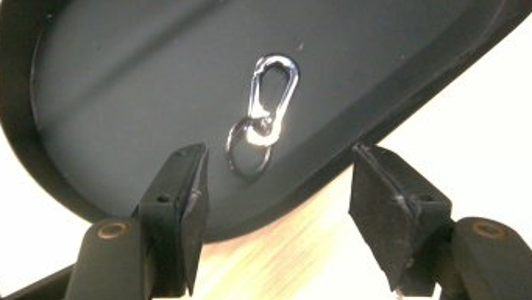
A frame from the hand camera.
object width the shiny metal carabiner located at (262, 136) (centimeters): 2.0
the shiny metal carabiner located at (262, 136) longest visible dimension (centimeters): 4.9
range to the shiny metal carabiner located at (262, 136) (centimeters): 17.1
